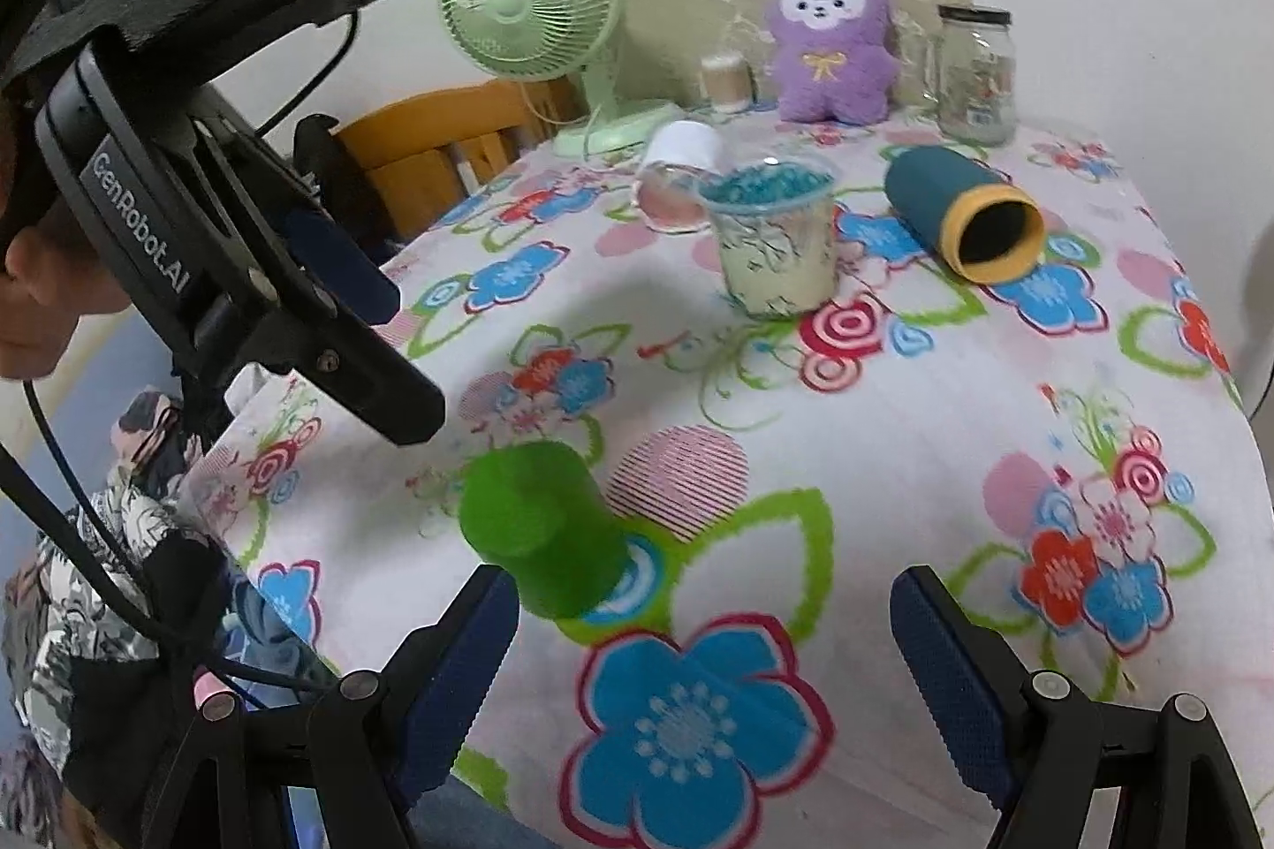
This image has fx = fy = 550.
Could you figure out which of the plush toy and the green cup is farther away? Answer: I think the plush toy.
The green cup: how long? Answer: close to 0.067 metres
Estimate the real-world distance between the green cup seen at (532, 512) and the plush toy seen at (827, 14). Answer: Looks like 0.556 metres.
